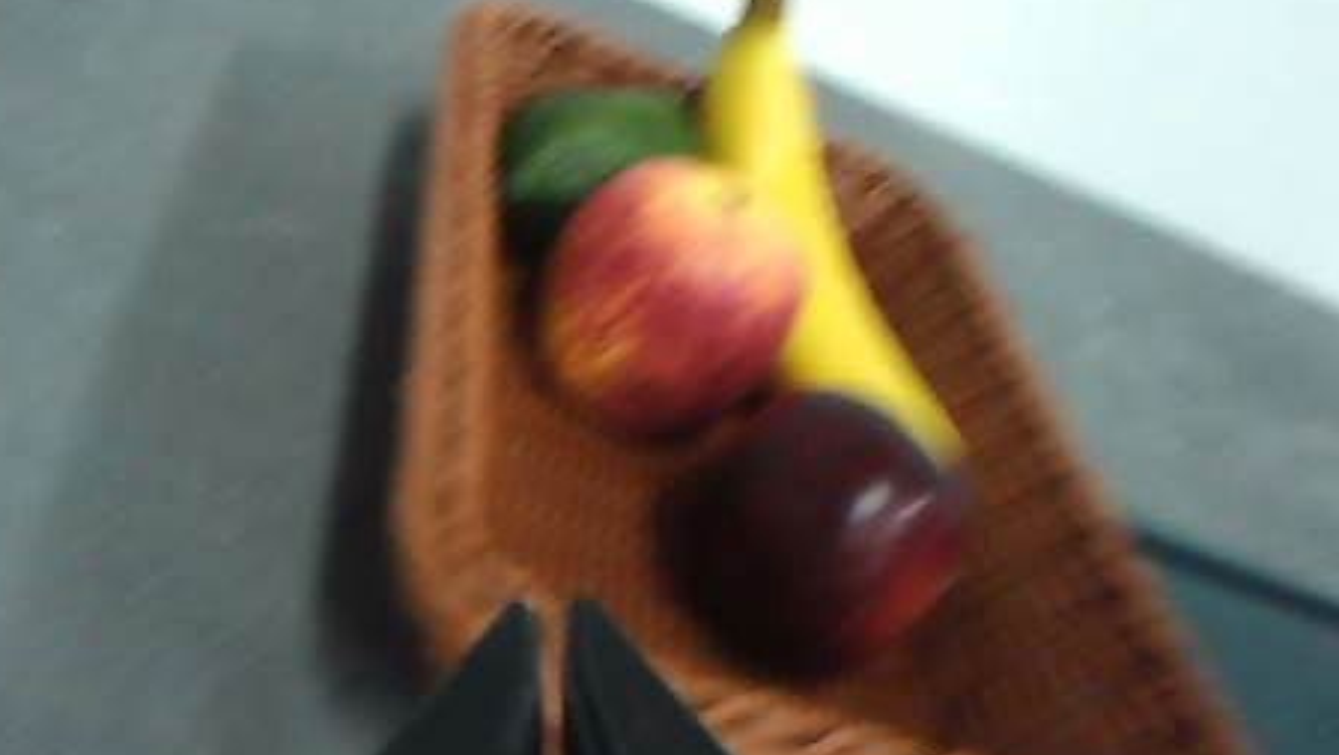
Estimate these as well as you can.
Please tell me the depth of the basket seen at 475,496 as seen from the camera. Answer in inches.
9.5 in
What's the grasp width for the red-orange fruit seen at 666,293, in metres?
0.070 m
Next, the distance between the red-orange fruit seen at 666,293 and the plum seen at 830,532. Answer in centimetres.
7.5 cm
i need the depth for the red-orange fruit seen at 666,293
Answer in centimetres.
34.0 cm
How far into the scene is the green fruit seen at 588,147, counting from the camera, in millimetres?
400 mm
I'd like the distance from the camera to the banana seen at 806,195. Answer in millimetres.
424 mm
